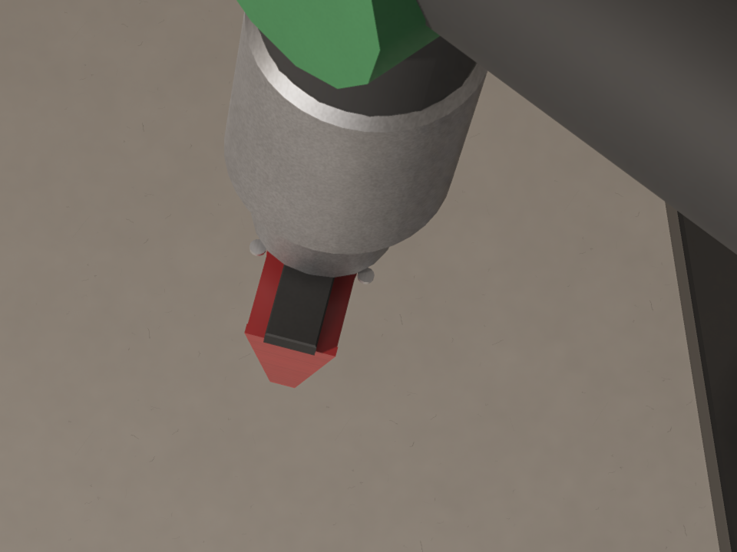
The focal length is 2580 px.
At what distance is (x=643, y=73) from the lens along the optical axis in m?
0.513

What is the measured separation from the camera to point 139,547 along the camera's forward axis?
209.6cm

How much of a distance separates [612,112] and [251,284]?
5.625 ft

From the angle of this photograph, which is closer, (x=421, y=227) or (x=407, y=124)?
(x=407, y=124)

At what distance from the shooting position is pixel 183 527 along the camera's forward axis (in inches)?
82.89

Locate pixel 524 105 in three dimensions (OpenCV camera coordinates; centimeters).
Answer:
(14.1, -15.5, 233.4)

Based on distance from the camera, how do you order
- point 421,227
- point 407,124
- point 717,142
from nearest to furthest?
1. point 717,142
2. point 407,124
3. point 421,227

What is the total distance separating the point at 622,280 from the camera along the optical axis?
223.5 centimetres

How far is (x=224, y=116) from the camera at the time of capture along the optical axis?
2.325 metres

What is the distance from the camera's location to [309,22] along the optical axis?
595 mm

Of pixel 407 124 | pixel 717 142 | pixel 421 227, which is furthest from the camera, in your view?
pixel 421 227

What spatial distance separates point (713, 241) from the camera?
1.185 m

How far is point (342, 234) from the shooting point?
0.700 m

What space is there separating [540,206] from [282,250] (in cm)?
154.9

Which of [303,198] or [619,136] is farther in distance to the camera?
[303,198]

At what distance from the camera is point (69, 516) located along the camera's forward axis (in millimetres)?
2110

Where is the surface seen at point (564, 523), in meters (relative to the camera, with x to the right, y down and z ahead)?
(0.161, 0.203, 2.110)

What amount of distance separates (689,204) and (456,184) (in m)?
1.772

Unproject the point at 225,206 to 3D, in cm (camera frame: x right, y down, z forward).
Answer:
(-12.6, -6.1, 227.3)

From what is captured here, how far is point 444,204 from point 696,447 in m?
0.319

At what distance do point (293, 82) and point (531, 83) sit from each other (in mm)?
119

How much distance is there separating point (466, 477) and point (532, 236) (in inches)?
9.69
